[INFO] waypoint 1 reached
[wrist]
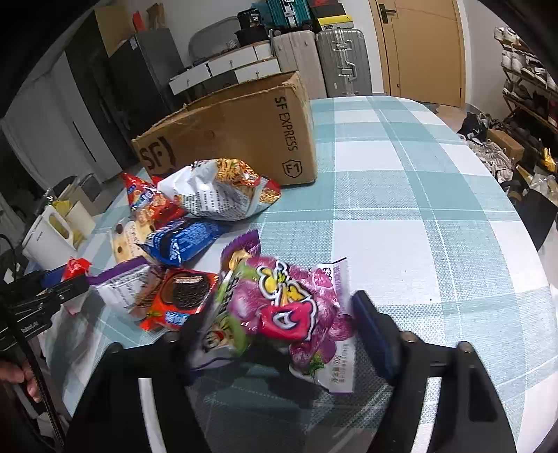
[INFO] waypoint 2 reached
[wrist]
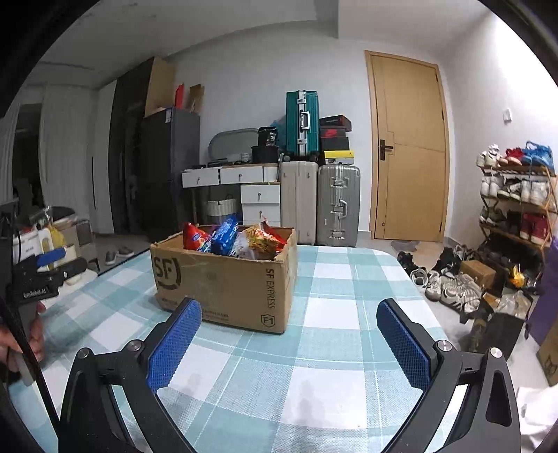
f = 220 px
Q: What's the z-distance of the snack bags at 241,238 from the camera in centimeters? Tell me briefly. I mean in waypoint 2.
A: Close to 27.9 centimetres.
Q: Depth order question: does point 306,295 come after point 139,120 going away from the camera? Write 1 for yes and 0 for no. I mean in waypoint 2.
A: 0
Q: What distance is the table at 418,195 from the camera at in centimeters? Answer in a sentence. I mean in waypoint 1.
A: Its depth is about 16.9 centimetres.
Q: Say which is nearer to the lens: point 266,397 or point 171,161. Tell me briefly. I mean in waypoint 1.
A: Closer: point 266,397
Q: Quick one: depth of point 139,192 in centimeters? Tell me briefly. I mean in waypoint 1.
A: Depth: 19.9 centimetres.
